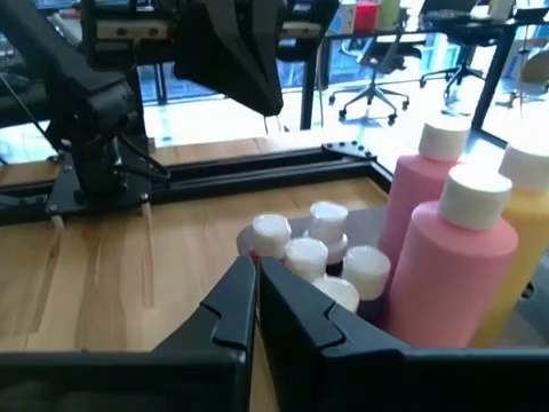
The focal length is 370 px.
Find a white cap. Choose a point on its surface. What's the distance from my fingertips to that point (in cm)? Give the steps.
Where the fingertips would meet: pixel (262, 269), depth ≈ 10.9 cm
White cap: pixel (476, 193), depth ≈ 16.8 cm
Ahead = object depth - fingertip depth = 16.8 - 10.9 = 5.9 cm
Right of the fingertips ≈ 10.3 cm
Down from the fingertips ≈ -2.4 cm
Distance = sqrt(ahead^2 + right^2 + down^2) = sqrt(5.9^2 + 10.3^2 + (-2.4)^2) = 12.1 cm
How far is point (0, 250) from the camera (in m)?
0.411
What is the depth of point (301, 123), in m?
2.441
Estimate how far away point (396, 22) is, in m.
1.912
